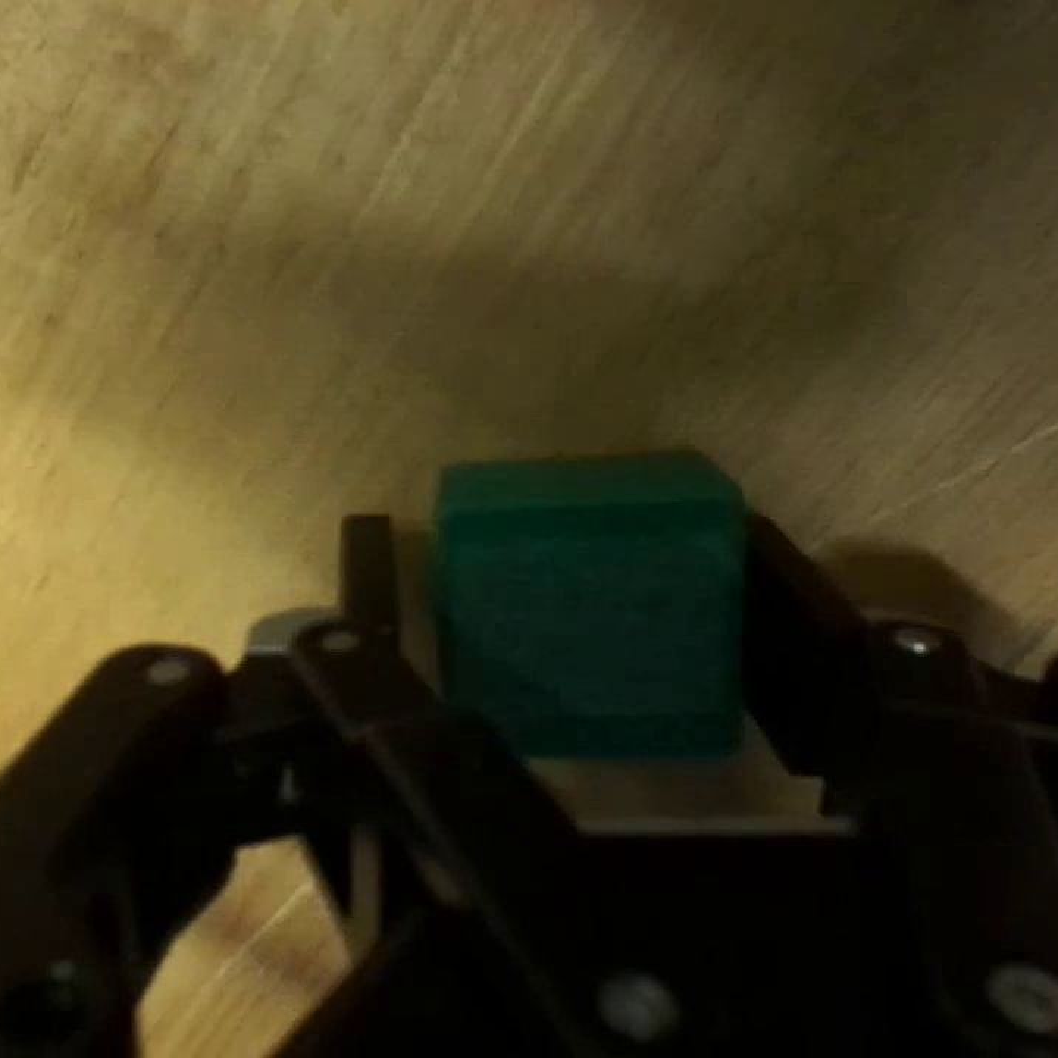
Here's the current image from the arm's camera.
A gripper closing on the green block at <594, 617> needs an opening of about 41 millimetres.
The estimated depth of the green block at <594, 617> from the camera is 147 millimetres.
